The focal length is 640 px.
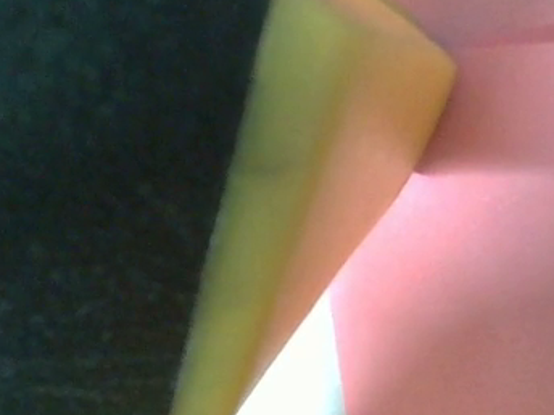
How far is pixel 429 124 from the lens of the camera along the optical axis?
0.198 feet

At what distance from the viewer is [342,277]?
7.8 cm

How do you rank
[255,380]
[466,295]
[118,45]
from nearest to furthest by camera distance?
[118,45], [255,380], [466,295]

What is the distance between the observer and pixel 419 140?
0.198ft

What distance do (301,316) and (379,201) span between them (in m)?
0.014

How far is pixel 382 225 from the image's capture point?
72mm

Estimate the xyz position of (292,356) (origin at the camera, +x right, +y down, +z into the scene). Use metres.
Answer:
(0.002, 0.021, 0.088)

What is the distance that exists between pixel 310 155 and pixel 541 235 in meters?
0.038

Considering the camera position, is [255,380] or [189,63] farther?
[255,380]

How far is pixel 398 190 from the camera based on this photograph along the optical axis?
0.067m

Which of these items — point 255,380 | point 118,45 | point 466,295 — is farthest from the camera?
point 466,295

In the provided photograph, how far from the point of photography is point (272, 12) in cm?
2.5

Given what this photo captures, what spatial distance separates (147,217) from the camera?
0.097 feet

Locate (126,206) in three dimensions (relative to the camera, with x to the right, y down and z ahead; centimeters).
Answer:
(-0.7, 0.0, 2.9)

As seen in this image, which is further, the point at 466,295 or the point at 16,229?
the point at 466,295

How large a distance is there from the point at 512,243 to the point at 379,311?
20 millimetres

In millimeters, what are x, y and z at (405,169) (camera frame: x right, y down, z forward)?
(12, -4, 62)

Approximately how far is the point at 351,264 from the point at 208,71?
2.11 inches

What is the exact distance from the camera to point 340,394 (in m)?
0.084

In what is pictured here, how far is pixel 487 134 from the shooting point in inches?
2.40

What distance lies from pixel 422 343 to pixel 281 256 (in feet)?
0.138

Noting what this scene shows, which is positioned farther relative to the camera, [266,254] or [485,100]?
[485,100]
